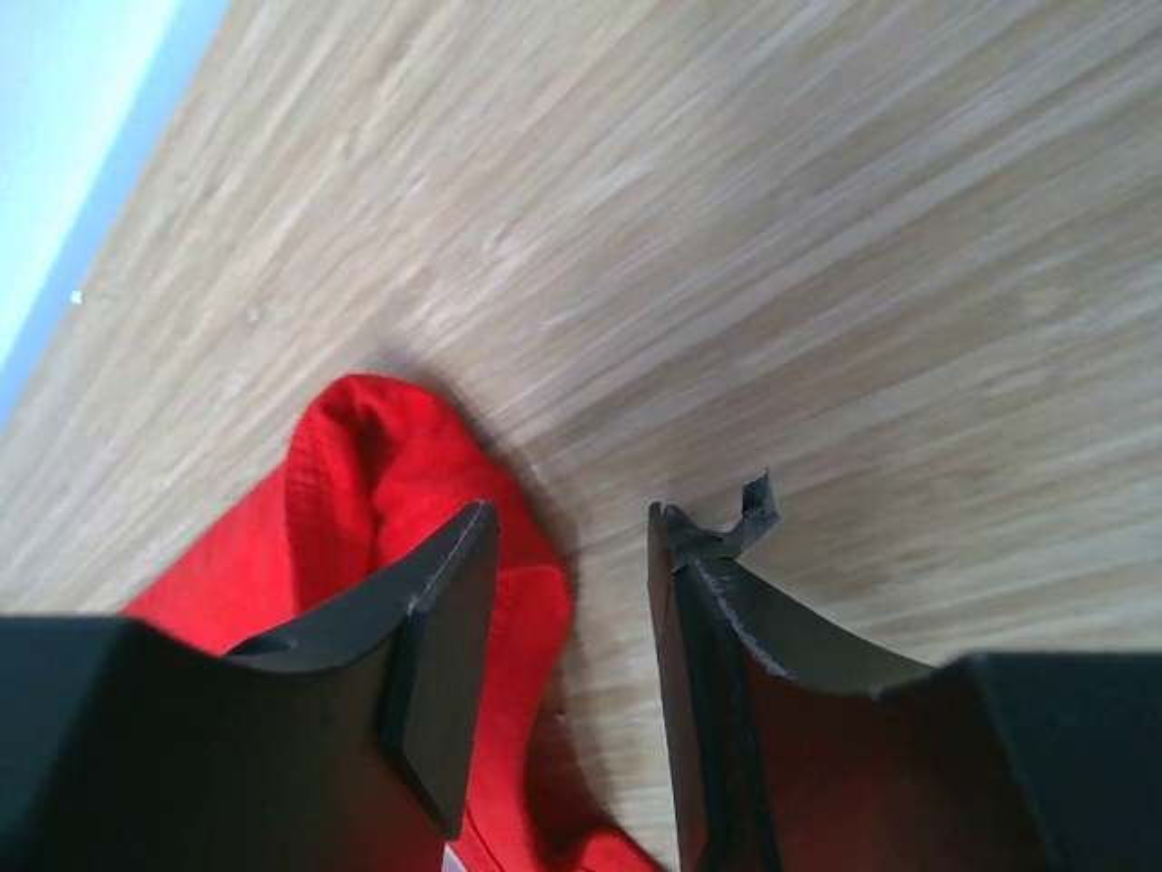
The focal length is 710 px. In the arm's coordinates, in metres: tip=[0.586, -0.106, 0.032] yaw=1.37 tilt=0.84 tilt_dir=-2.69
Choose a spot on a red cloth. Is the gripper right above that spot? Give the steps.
Red cloth: pixel (382, 464)
Going straight down, the gripper lands at: (605, 503)
Offset right in the image ≈ -0.054 m
Offset up in the image ≈ 0.004 m
Image right, in the arm's axes = (cos(yaw), sin(yaw)) = (cos(1.37), sin(1.37)) = (0.199, 0.980)
Image up, in the arm's axes = (-sin(yaw), cos(yaw)) = (-0.980, 0.199)
Move = offset right · image right + offset up · image up = -0.054 · (0.199, 0.980) + 0.004 · (-0.980, 0.199) = (-0.015, -0.052) m
Goal = tip + move = (0.586, -0.106) + (-0.015, -0.052) = (0.571, -0.158) m
Length of the move = √((-0.015)² + (-0.052)²) = 0.054 m
Lined up (within 0.02 m)? 0.054 ≥ 0.02, so no
